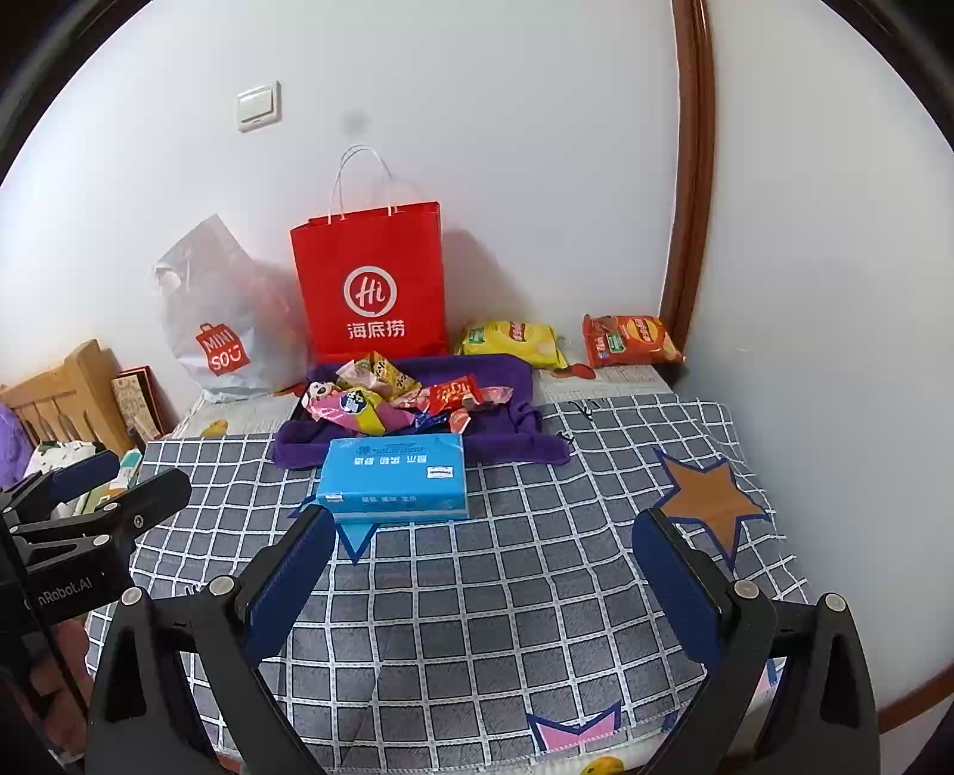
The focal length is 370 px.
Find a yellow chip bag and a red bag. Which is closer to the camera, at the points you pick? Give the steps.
Yellow chip bag: at (531, 343), depth ≈ 62.3 cm
Red bag: at (369, 267), depth ≈ 49.7 cm
Depths: 49.7 < 62.3
Closer: red bag
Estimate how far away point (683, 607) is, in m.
0.073
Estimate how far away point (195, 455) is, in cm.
42.7
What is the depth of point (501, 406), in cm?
52.0
